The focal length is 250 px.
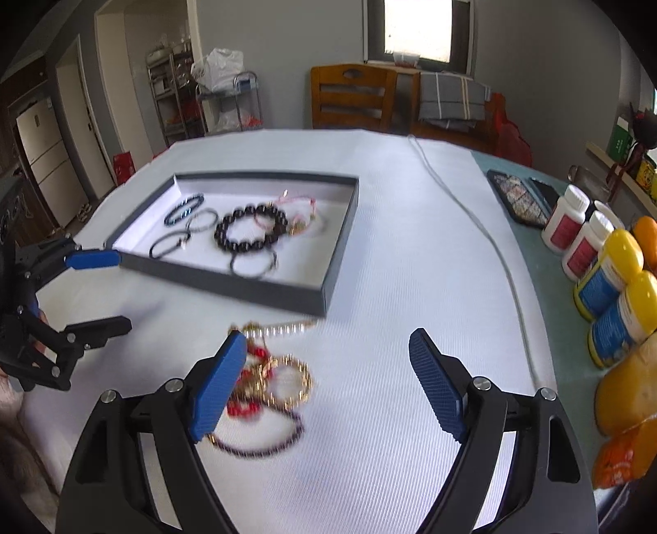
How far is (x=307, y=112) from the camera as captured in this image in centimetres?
113.9

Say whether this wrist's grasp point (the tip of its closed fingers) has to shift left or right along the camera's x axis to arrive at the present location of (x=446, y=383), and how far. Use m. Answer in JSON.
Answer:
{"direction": "right", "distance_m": 0.040}

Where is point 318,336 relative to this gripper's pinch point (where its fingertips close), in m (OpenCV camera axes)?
(-0.007, 0.016, 0.066)

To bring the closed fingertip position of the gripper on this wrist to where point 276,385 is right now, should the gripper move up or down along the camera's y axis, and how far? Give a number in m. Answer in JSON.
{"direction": "down", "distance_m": 0.048}

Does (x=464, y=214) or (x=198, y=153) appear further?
(x=198, y=153)

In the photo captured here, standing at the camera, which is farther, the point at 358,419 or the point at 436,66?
the point at 436,66

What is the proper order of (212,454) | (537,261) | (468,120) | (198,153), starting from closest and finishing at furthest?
(212,454) → (537,261) → (198,153) → (468,120)

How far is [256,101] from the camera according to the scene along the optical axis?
1062mm

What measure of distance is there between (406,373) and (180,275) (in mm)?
216

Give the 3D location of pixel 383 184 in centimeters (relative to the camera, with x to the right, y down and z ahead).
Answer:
(8.4, -12.5, 34.7)

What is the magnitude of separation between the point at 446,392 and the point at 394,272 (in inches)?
6.74

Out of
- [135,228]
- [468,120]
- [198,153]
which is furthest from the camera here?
[468,120]

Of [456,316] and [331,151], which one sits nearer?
[456,316]

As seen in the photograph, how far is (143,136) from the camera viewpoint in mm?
1701

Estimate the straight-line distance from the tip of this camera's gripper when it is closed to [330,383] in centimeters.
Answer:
6.0

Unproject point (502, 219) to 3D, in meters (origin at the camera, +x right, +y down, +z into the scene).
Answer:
(0.253, -0.072, 0.290)

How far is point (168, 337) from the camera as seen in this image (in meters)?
0.194

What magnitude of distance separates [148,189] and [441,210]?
52.8cm

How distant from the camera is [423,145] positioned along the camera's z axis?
456 millimetres

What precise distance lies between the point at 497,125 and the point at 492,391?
1.131 metres

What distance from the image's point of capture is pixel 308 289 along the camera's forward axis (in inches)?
6.94

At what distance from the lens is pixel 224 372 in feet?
0.282

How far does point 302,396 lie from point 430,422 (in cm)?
9.3

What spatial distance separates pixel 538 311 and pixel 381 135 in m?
0.469

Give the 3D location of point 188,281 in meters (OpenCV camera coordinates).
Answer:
(-0.131, 0.011, 0.218)

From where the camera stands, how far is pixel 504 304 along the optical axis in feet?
0.663

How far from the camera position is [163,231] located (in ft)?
0.973
